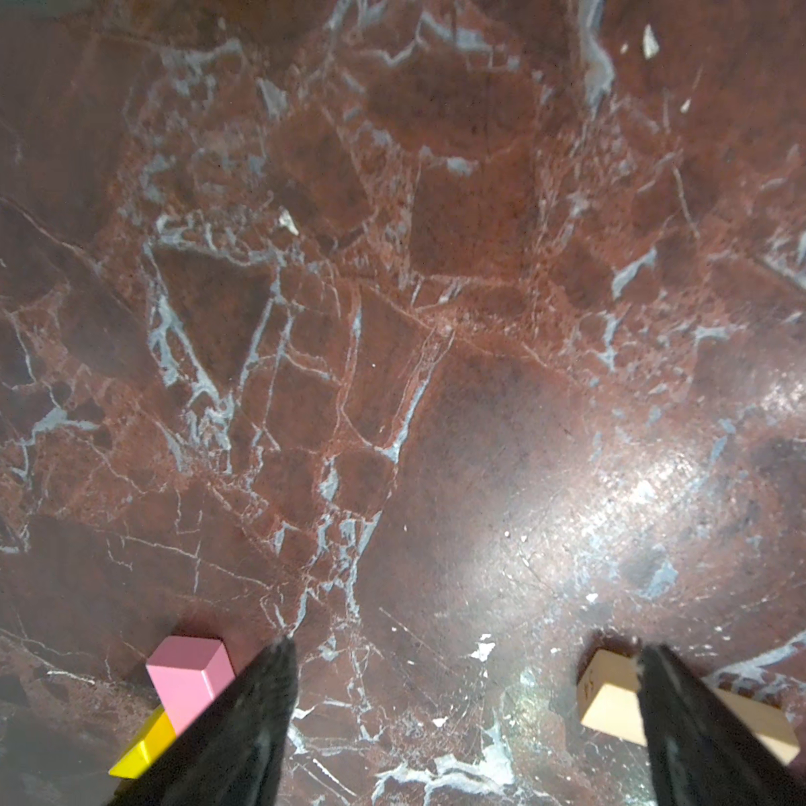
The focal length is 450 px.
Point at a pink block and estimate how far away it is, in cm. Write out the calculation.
Location: (188, 667)
Endpoints: (160, 699), (217, 640)
Size in the image = √((217 - 160)² + (699 - 640)²) = 82 px
Real size ≈ 3.7 cm
Distance from the camera = focal length · real size / size in the image = 450 · 3.7 / 82 = 20.3 cm
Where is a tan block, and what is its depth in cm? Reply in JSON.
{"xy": [608, 684], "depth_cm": 16.9}
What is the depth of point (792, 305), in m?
0.13
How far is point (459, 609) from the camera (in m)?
0.19
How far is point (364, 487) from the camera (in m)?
0.17
